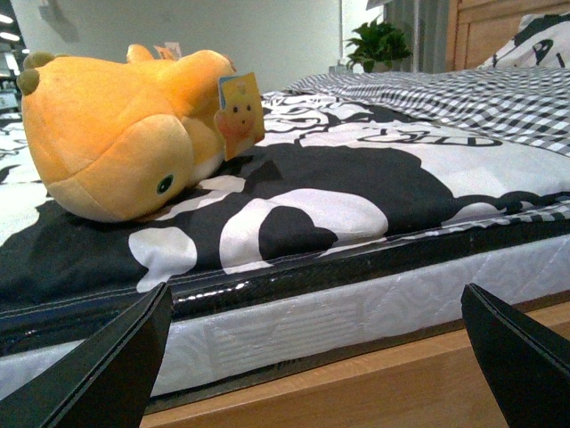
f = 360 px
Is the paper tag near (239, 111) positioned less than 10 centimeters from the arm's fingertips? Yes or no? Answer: No
